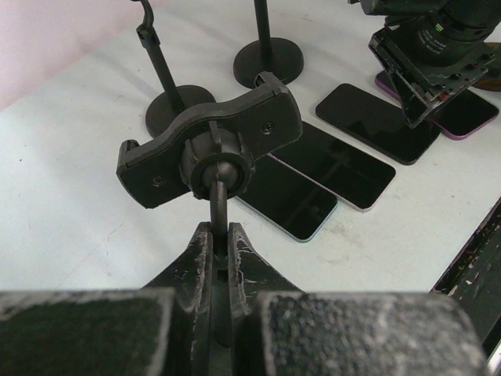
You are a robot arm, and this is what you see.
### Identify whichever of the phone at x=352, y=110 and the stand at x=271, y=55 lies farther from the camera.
The stand is more distant.

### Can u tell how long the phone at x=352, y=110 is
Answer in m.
Estimated 0.145 m.

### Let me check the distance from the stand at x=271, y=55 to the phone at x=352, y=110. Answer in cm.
They're about 16.5 cm apart.

